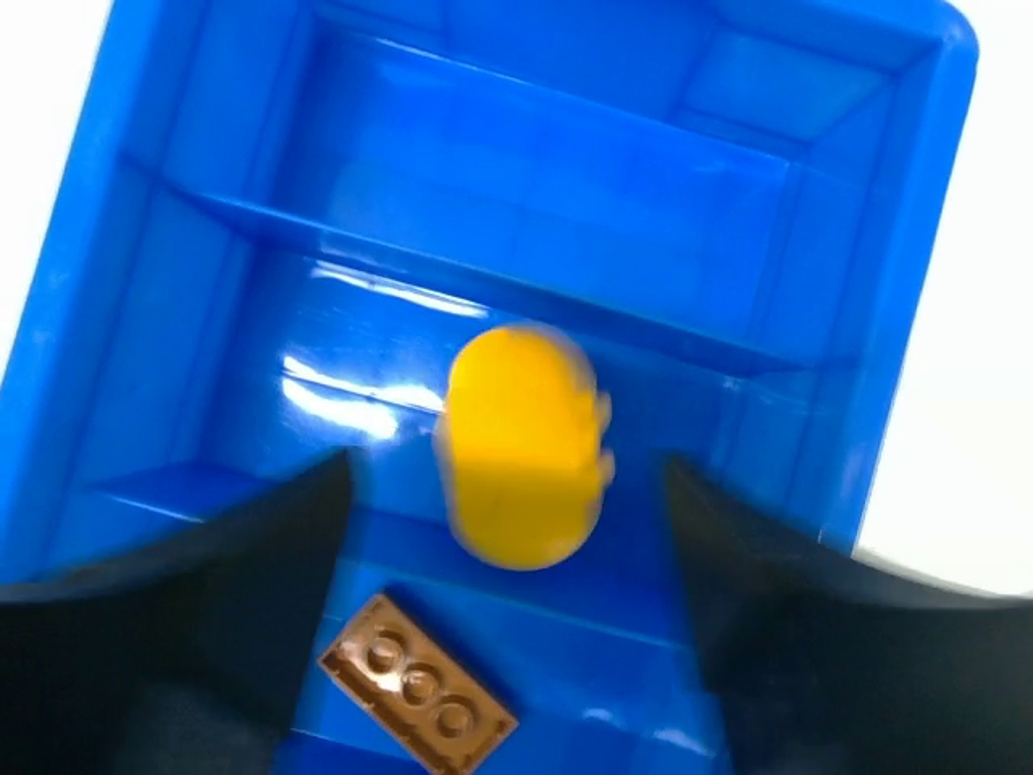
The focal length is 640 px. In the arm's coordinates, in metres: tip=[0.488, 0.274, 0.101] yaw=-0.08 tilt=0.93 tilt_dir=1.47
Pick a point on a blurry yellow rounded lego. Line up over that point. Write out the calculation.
Blurry yellow rounded lego: pixel (525, 444)
Where the gripper would land: (506, 460)
Offset right in the picture ≈ 0.005 m
Offset up in the picture ≈ 0.004 m
Picture right, in the arm's axes = (cos(yaw), sin(yaw)) = (cos(-0.08), sin(-0.08)) = (0.997, -0.080)
Picture up, in the arm's axes = (-sin(yaw), cos(yaw)) = (0.080, 0.997)
Move = offset right · picture right + offset up · picture up = 0.005 · (0.997, -0.080) + 0.004 · (0.080, 0.997) = (0.005, 0.004) m
New position = tip + move = (0.488, 0.274) + (0.005, 0.004) = (0.493, 0.278) m
Distance to move = √(0.005² + 0.004²) = 0.006 m
Lined up to begin with (within 0.02 m)? 0.006 < 0.02, so yes
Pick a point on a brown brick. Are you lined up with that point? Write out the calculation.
Brown brick: pixel (420, 695)
Where the gripper would land: (506, 460)
Offset right in the picture ≈ -0.030 m
Offset up in the picture ≈ -0.082 m
Picture right, in the arm's axes = (cos(yaw), sin(yaw)) = (cos(-0.08), sin(-0.08)) = (0.997, -0.080)
Picture up, in the arm's axes = (-sin(yaw), cos(yaw)) = (0.080, 0.997)
Move = offset right · picture right + offset up · picture up = -0.030 · (0.997, -0.080) + (-0.082) · (0.080, 0.997) = (-0.036, -0.079) m
New position = tip + move = (0.488, 0.274) + (-0.036, -0.079) = (0.452, 0.195) m
Distance to move = √((-0.036)² + (-0.079)²) = 0.087 m
Lined up (within 0.02 m)? 0.087 ≥ 0.02, so no
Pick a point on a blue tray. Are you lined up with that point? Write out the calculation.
Blue tray: pixel (904, 241)
Where the gripper would land: (506, 460)
Offset right in the picture ≈ 0.095 m
Offset up in the picture ≈ 0.054 m
Picture right, in the arm's axes = (cos(yaw), sin(yaw)) = (cos(-0.08), sin(-0.08)) = (0.997, -0.080)
Picture up, in the arm's axes = (-sin(yaw), cos(yaw)) = (0.080, 0.997)
Move = offset right · picture right + offset up · picture up = 0.095 · (0.997, -0.080) + 0.054 · (0.080, 0.997) = (0.099, 0.046) m
New position = tip + move = (0.488, 0.274) + (0.099, 0.046) = (0.587, 0.320) m
Distance to move = √(0.099² + 0.046²) = 0.109 m
Lined up (within 0.02 m)? 0.109 ≥ 0.02, so no
